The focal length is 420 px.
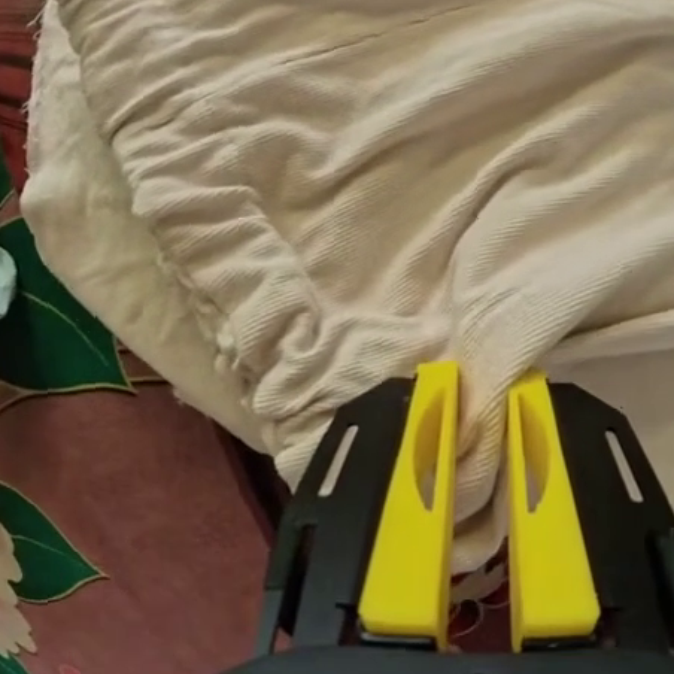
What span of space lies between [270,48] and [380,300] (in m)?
0.119

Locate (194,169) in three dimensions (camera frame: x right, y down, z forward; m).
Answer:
(-0.059, -0.064, 0.159)

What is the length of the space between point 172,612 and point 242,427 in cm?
22.9

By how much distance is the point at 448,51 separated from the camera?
15.3cm

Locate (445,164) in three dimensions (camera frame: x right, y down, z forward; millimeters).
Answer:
(41, -72, 162)

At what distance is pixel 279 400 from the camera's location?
6.62 inches

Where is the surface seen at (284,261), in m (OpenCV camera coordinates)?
(-0.021, -0.028, 0.163)

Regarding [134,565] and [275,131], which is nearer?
[275,131]

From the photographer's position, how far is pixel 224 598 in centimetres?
28.7

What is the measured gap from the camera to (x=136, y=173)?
158mm

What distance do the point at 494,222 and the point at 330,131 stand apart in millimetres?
77

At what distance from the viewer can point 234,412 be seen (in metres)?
0.191

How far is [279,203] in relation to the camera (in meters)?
0.169

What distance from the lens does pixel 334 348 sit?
0.549 ft

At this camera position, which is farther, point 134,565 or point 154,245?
point 134,565

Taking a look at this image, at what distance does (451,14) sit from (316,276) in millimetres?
130

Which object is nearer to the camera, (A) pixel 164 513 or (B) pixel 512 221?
(B) pixel 512 221

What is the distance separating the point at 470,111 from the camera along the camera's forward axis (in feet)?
0.505

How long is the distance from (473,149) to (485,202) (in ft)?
0.077

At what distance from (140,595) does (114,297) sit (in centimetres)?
25.2

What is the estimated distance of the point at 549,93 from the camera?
150 mm
